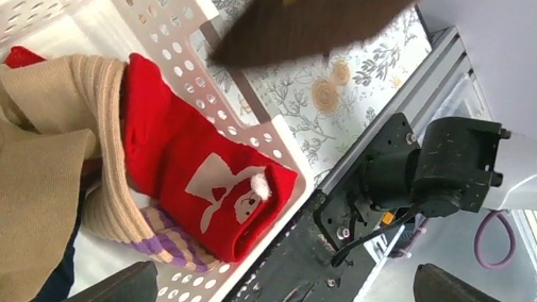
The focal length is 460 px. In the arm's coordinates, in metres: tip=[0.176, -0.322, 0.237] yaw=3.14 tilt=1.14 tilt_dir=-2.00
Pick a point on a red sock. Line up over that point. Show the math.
Red sock: pixel (219, 186)
Going straight down, the gripper lands at: (72, 263)
Offset right in the image ~ 0.086 m
Offset up in the image ~ 0.057 m
Image right, in the arm's axes = (cos(yaw), sin(yaw)) = (cos(3.14), sin(3.14)) = (-1.000, 0.002)
Image up, in the arm's axes = (-sin(yaw), cos(yaw)) = (-0.002, -1.000)
Move = offset right * image right + offset up * image up = 0.086 * (-1.000, 0.002) + 0.057 * (-0.002, -1.000) = (-0.086, -0.057) m
Goal = tip + move = (0.176, -0.322) + (-0.086, -0.057) = (0.090, -0.379) m
Distance to move = sqrt((-0.086)**2 + (-0.057)**2) = 0.103 m
Lined up before the move (within 0.02 m)? 0.103 >= 0.02, so no
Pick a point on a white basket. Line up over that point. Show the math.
White basket: pixel (113, 4)
Going straight down, the gripper lands at: (72, 263)
Offset right in the image ~ 0.016 m
Offset up in the image ~ 0.193 m
Image right, in the arm's axes = (cos(yaw), sin(yaw)) = (cos(3.14), sin(3.14)) = (-1.000, 0.002)
Image up, in the arm's axes = (-sin(yaw), cos(yaw)) = (-0.002, -1.000)
Move = offset right * image right + offset up * image up = 0.016 * (-1.000, 0.002) + 0.193 * (-0.002, -1.000) = (-0.016, -0.193) m
Goal = tip + move = (0.176, -0.322) + (-0.016, -0.193) = (0.160, -0.515) m
Distance to move = sqrt((-0.016)**2 + (-0.193)**2) = 0.194 m
Lined up before the move (within 0.02 m)? 0.194 >= 0.02, so no
